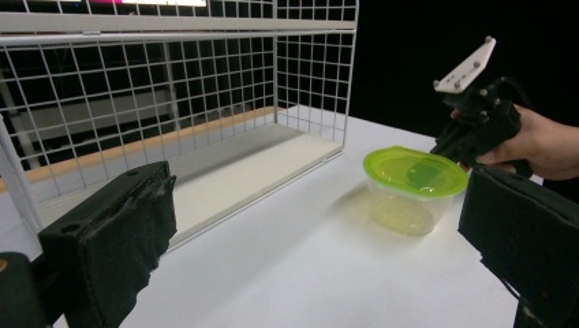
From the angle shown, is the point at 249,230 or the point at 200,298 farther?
the point at 249,230

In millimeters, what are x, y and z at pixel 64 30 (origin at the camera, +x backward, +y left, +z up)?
(-171, 131, 78)

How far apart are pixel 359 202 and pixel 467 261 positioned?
12.7 centimetres

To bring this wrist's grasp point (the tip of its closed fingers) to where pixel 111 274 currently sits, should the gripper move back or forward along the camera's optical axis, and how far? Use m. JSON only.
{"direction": "back", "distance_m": 0.051}

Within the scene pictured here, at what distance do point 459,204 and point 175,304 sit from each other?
33.5cm

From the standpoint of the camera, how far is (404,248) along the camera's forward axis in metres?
0.295

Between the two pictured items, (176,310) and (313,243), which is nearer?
(176,310)

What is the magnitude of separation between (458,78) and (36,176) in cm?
54.4

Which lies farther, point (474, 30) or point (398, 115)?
point (398, 115)

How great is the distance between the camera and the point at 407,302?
23.8cm

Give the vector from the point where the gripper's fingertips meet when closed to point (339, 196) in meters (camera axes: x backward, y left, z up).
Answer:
(-0.264, -0.053, -0.033)

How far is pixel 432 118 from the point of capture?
28.13 inches

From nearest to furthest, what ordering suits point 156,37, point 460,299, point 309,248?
1. point 156,37
2. point 460,299
3. point 309,248

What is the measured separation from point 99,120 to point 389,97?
643 millimetres

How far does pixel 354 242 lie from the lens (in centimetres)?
30.0

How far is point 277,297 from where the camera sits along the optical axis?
23.9 cm

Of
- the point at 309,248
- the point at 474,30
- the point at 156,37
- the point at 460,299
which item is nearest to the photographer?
the point at 156,37

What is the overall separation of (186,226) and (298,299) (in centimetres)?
13.3

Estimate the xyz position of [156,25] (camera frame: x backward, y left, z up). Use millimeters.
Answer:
(-209, 95, 99)

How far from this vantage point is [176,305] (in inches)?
9.04

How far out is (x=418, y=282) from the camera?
256mm

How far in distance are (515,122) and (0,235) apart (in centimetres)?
55.0

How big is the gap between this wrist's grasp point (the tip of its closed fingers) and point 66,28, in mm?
175

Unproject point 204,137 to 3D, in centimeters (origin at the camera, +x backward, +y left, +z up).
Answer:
(-52.7, 15.2, 4.8)

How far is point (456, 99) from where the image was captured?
13.56 inches

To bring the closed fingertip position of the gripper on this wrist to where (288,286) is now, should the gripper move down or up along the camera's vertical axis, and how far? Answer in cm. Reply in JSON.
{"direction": "down", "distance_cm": 9.5}

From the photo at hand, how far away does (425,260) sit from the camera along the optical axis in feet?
0.919
